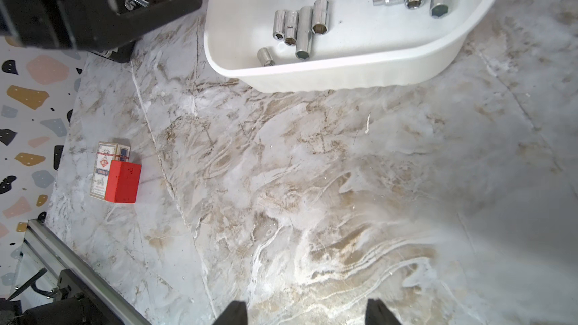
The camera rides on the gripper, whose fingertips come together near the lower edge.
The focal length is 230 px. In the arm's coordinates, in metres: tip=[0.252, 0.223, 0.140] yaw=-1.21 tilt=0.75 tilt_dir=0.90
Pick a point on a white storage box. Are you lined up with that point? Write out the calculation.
White storage box: pixel (356, 74)
Spot straight below the gripper: (368, 263)
Error right in the image: about 0.006 m (measured in the arm's xy plane; from this camera angle, the point appears left of the landing spot)
Error up in the image: about 0.145 m
Image right, in the arm's axes = (cos(yaw), sin(yaw)) = (cos(-1.21), sin(-1.21)) = (0.353, -0.936)
Image up, in the arm's axes = (-sin(yaw), cos(yaw)) = (0.936, 0.353)
Move = error right * image right + error up * image up = 0.006 * (0.353, -0.936) + 0.145 * (0.936, 0.353) = (0.138, 0.046) m
Goal = tip + move = (0.252, 0.223) + (0.138, 0.046) = (0.390, 0.269) m
Distance to move = sqrt(0.138^2 + 0.046^2) = 0.145 m
Lined up (within 0.02 m)? 0.145 >= 0.02, so no
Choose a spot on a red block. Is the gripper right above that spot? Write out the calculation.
Red block: pixel (123, 181)
Spot straight below the gripper: (368, 263)
Error right in the image: about -0.359 m
Error up in the image: about 0.089 m
Image right, in the arm's axes = (cos(yaw), sin(yaw)) = (cos(-1.21), sin(-1.21)) = (0.353, -0.936)
Image up, in the arm's axes = (-sin(yaw), cos(yaw)) = (0.936, 0.353)
Move = error right * image right + error up * image up = -0.359 * (0.353, -0.936) + 0.089 * (0.936, 0.353) = (-0.043, 0.367) m
Goal = tip + move = (0.252, 0.223) + (-0.043, 0.367) = (0.209, 0.590) m
Distance to move = sqrt((-0.043)^2 + 0.367^2) = 0.370 m
Lined up (within 0.02 m)? 0.370 >= 0.02, so no
